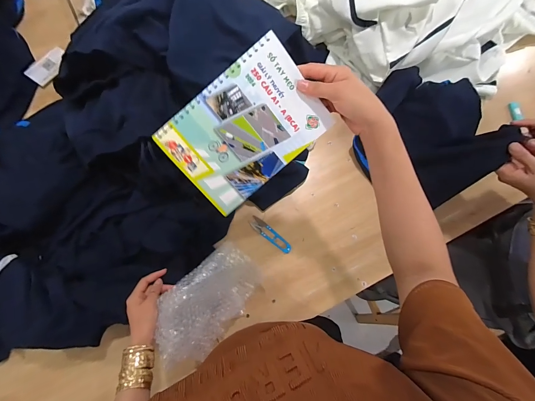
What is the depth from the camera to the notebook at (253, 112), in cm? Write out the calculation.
Edges: (188, 178), (302, 76)
Actual size across the view ≈ 20.8 cm
Size in pixels = sqrt((302 - 188)^2 + (178 - 76)^2) = 153 px
Focal length ≈ 280 px
Distance from the camera = focal length * actual size / size in pixels = 280 * 20.8 / 153 = 38.1 cm
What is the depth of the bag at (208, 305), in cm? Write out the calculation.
Edges: (249, 258), (160, 357)
Actual size across the view ≈ 26.3 cm
Size in pixels = sqrt((249 - 160)^2 + (357 - 258)^2) = 133 px
Distance from the camera = focal length * actual size / size in pixels = 280 * 26.3 / 133 = 55.4 cm
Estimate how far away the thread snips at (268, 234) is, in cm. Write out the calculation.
Edges: (253, 220), (290, 251)
Actual size across the view ≈ 11.7 cm
Size in pixels = sqrt((290 - 253)^2 + (251 - 220)^2) = 48 px
Distance from the camera = focal length * actual size / size in pixels = 280 * 11.7 / 48 = 68.2 cm
